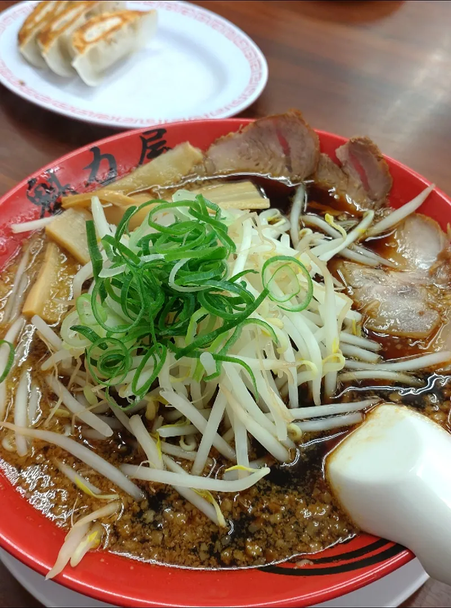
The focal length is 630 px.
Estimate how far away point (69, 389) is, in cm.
24.6
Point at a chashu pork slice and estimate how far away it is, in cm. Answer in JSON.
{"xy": [267, 149], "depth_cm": 32.1}
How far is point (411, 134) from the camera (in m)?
0.395
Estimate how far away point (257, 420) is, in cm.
23.0
